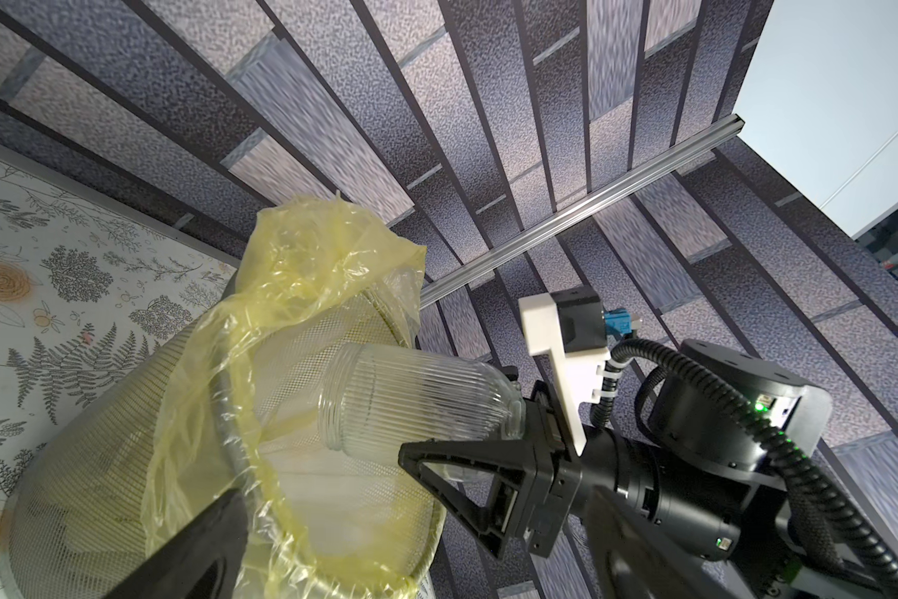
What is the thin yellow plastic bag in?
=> The yellow bag is in the mesh bin, folded over its rim.
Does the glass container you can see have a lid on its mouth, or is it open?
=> It's open, with no lid.
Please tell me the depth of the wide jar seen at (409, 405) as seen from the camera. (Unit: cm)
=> 23.4 cm
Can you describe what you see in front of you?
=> A black robot arm holds a ribbed clear jar at the mouth of a mesh bin lined with a yellow plastic bag, with brick-patterned and floral surfaces behind.
